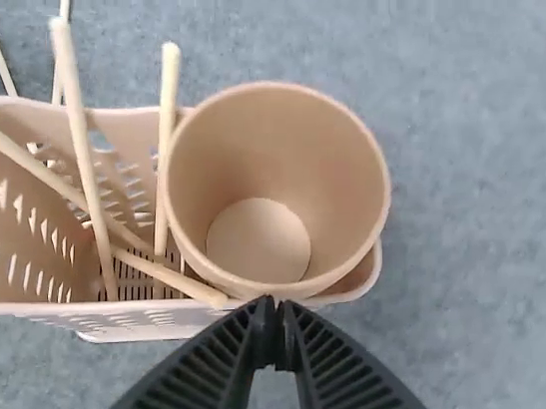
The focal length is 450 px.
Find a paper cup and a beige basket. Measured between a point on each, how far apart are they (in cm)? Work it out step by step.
Paper cup: at (276, 192), depth ~ 21.5 cm
Beige basket: at (41, 278), depth ~ 21.3 cm
Difference in the image plane ~ 11.7 cm
Depth difference = 21.5 - 21.3 = 0.2 cm
Distance = sqrt(difference in the image plane**2 + depth difference**2) = sqrt(11.7**2 + 0.2**2) = 11.7 cm
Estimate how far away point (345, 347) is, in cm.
10.9
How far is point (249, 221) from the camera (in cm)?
21.8
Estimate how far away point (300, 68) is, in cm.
37.8
